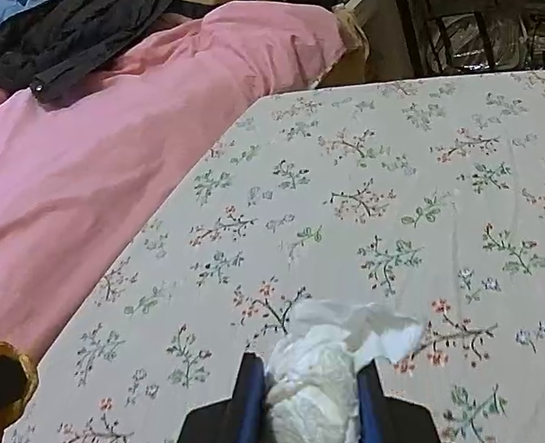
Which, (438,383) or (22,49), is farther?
(22,49)

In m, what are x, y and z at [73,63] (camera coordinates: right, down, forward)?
(-0.348, -0.278, 0.758)

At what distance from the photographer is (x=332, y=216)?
0.359 m

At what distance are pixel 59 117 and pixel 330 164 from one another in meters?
0.461

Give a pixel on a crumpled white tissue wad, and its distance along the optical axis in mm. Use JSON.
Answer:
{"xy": [314, 415], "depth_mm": 98}

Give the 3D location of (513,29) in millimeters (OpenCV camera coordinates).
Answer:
(735, -612, 1280)

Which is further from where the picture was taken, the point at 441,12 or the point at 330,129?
the point at 441,12

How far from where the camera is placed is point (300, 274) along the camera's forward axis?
31.8 cm

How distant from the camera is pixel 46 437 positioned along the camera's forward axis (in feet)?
0.875

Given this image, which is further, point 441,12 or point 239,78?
point 441,12

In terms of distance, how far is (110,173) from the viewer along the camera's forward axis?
0.480 m

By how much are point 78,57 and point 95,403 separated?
0.685 m

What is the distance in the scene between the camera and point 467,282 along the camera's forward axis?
0.261m

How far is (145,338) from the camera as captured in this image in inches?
12.50

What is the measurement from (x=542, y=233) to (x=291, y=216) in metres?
0.188

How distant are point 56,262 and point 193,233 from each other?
0.126 meters

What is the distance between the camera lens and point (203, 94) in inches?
23.42

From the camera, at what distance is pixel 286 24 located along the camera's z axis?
735 mm
